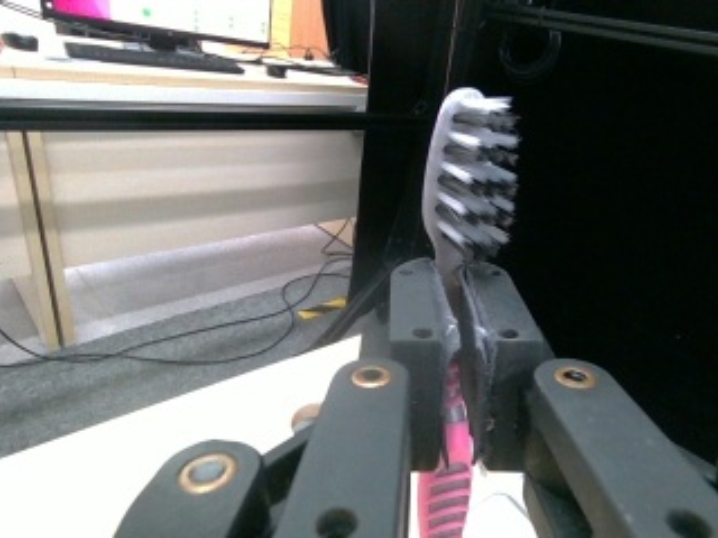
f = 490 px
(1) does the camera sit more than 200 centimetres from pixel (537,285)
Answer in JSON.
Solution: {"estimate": false}
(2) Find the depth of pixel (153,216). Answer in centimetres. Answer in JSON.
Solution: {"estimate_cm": 143.6}
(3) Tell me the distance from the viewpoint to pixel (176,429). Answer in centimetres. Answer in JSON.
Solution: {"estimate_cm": 38.4}
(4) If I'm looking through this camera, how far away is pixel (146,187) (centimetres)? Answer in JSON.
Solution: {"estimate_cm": 138.7}
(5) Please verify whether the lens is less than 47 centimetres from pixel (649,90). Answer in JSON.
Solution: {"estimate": false}
